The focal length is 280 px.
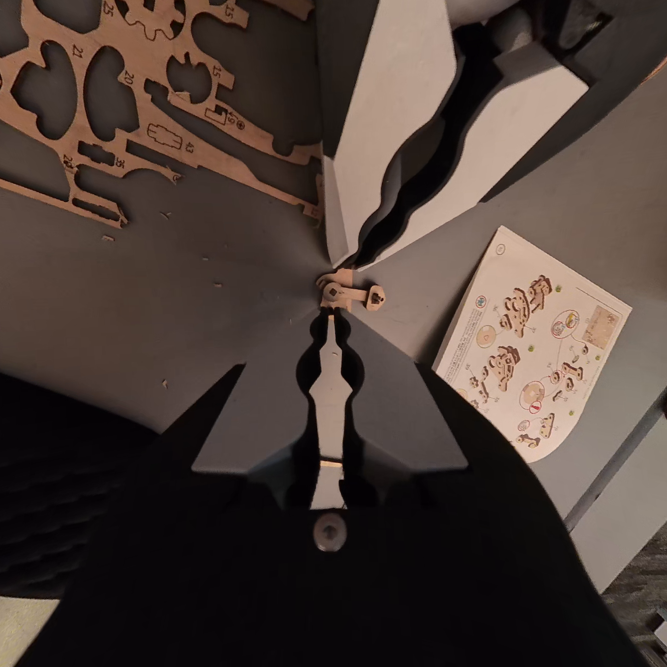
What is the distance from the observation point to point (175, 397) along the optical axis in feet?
0.536

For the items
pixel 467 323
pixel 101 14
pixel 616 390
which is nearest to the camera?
pixel 101 14

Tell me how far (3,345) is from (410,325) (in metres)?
0.210

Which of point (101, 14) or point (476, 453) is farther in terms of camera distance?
point (101, 14)

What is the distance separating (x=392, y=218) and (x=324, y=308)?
1.98 inches

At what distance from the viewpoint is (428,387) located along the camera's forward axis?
0.086 m

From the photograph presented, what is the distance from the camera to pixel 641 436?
0.273m

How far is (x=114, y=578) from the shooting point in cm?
4.8

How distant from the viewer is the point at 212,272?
0.145 meters

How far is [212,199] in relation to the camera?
133mm

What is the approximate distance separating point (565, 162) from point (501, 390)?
0.466 ft

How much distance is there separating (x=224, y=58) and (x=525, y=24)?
108 mm

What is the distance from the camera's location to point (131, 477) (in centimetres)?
6.3

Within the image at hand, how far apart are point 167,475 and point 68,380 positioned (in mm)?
132

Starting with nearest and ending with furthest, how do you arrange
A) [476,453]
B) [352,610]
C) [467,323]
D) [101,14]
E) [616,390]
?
[352,610] < [476,453] < [101,14] < [467,323] < [616,390]

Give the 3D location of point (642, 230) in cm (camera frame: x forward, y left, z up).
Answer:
(19.0, -20.7, 6.9)

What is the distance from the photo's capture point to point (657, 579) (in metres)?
2.264

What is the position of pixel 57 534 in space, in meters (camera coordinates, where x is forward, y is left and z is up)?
(0.157, 0.151, -0.110)

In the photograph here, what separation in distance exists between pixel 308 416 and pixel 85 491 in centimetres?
15.7

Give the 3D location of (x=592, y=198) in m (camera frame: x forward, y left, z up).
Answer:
(0.174, -0.159, 0.083)

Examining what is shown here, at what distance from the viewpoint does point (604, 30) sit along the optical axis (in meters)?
0.068

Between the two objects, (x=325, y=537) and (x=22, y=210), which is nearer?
(x=325, y=537)

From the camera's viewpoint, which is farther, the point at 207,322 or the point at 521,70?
the point at 207,322
